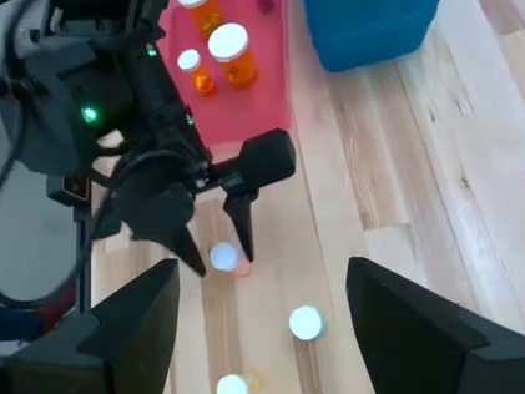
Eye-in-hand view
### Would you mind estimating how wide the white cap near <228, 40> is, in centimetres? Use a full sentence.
The width of the white cap near <228, 40> is 4.5 cm.

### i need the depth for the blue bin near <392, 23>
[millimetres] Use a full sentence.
The z-distance from the camera to the blue bin near <392, 23> is 397 mm.

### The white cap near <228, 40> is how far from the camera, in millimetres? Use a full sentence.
The range from the camera to the white cap near <228, 40> is 452 mm.

